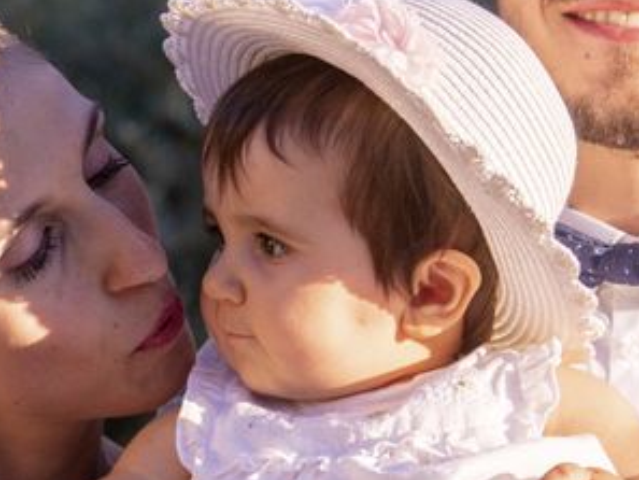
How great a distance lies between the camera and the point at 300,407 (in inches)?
112

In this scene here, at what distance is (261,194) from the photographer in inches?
110

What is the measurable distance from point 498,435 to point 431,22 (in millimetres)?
540

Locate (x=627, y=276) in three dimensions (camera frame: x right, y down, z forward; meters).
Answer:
(0.47, 0.06, 3.32)

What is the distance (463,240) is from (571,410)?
263 mm

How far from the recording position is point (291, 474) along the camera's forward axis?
9.05 ft

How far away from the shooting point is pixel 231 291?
9.20 feet

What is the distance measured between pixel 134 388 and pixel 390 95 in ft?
2.22

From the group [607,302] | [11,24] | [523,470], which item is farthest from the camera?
[11,24]

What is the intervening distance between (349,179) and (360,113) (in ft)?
0.29

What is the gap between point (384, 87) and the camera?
8.97 feet

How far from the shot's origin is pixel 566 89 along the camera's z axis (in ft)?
11.8

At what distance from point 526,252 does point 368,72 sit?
0.31 meters

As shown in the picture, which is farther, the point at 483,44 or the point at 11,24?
the point at 11,24

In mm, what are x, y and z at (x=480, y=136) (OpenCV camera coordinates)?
(202, -129, 2732)

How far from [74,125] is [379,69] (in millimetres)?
636

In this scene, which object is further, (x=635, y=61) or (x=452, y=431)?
(x=635, y=61)

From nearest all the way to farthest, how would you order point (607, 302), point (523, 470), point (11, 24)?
point (523, 470) → point (607, 302) → point (11, 24)

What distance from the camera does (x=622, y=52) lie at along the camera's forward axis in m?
3.52

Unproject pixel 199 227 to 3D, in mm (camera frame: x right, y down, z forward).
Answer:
(-432, -46, 7800)

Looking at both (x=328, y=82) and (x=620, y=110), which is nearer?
(x=328, y=82)

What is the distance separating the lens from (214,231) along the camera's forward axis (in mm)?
2928

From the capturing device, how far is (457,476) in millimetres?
2634
